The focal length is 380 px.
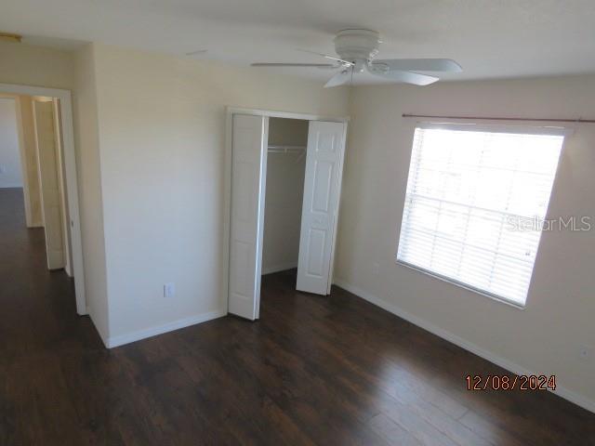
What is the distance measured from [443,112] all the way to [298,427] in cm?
303

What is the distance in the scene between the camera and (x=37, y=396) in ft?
8.87

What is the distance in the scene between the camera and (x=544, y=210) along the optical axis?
10.1 ft

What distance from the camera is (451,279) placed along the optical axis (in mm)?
3762

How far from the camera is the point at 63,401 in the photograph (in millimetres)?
2668

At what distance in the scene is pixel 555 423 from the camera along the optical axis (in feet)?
9.17

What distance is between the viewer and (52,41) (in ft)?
9.15

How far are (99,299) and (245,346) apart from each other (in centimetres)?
139

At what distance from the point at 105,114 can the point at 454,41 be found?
2.47 m

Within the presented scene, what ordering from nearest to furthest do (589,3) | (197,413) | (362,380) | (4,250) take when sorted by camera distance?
1. (589,3)
2. (197,413)
3. (362,380)
4. (4,250)

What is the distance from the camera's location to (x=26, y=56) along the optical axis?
2988 mm

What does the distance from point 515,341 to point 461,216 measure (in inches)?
47.7

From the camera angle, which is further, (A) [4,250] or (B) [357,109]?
(A) [4,250]

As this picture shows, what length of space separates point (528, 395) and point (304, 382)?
6.06 feet

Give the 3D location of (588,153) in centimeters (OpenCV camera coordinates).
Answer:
(218, -52, 282)

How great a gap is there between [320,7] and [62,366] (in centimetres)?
322

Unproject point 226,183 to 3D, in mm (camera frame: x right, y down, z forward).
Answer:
(-694, -386, 3664)

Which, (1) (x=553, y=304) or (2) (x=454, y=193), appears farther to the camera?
(2) (x=454, y=193)

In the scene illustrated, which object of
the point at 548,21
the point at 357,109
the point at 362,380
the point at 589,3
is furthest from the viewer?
the point at 357,109

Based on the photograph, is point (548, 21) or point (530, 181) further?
point (530, 181)

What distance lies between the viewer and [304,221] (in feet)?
14.9

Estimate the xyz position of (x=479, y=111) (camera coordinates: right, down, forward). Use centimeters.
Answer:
(164, -100, 338)

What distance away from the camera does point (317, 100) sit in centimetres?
419
